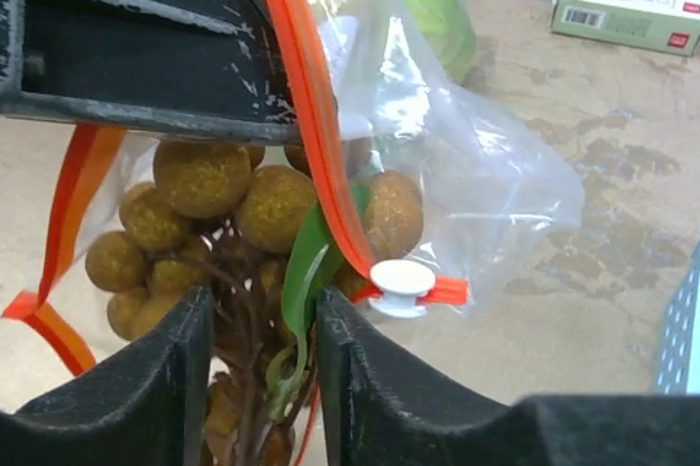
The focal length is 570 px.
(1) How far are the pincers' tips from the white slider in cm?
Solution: 3.7 centimetres
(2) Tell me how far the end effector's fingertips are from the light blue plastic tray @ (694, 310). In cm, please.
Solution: 21.2 centimetres
